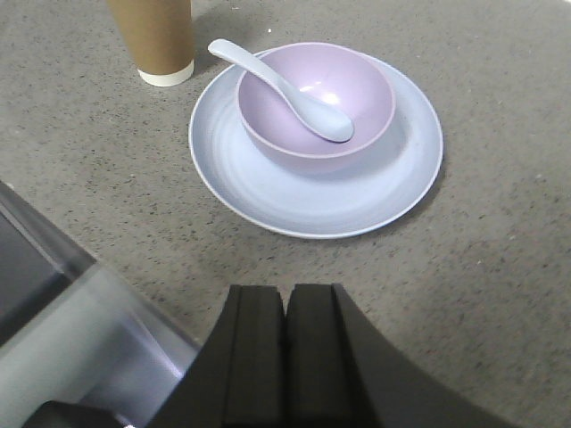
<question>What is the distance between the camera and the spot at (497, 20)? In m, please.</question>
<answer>0.55 m.</answer>
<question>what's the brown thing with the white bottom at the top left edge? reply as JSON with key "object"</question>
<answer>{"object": "paper cup"}</answer>
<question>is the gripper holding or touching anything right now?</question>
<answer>No, nothing visible in its grip</answer>
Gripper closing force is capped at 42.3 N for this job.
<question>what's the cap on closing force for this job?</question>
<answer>42.3 N</answer>
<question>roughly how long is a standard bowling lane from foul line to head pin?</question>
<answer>About 18.3 m (60 ft)</answer>
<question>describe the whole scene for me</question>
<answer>A pale blue plate sits on a speckled grey-brown surface, with a lavender bowl on it and a light-coloured spoon resting in the bowl. A brown cup is partly visible at the top left. Dark gripper fingers show at the bottom, and a blurry grey shape fills the lower left.</answer>
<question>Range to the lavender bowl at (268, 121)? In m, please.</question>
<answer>0.41 m.</answer>
